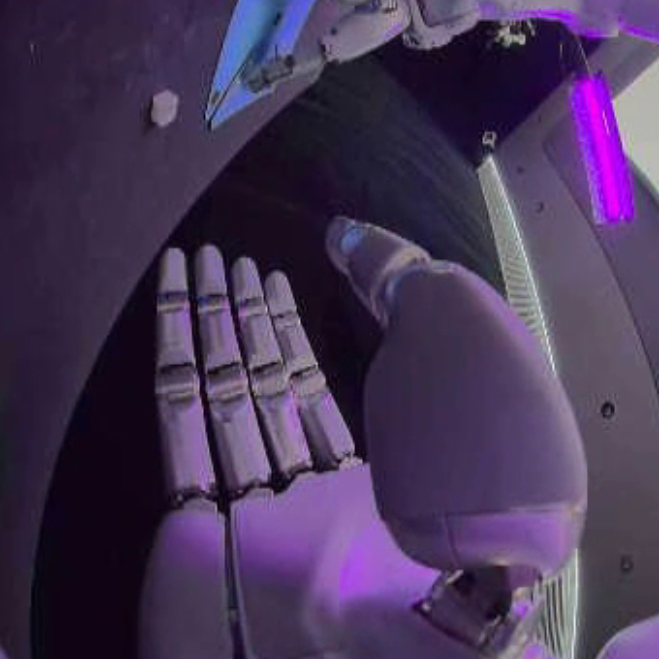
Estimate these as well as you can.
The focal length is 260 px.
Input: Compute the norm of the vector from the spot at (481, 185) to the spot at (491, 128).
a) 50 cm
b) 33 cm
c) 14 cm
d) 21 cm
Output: a)
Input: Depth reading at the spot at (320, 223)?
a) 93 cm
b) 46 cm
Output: a)
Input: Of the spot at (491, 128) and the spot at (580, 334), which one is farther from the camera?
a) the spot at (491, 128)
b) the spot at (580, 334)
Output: a)
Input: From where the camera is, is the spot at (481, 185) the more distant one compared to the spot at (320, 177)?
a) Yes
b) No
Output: a)
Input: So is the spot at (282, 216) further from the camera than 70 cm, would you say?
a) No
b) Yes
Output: b)
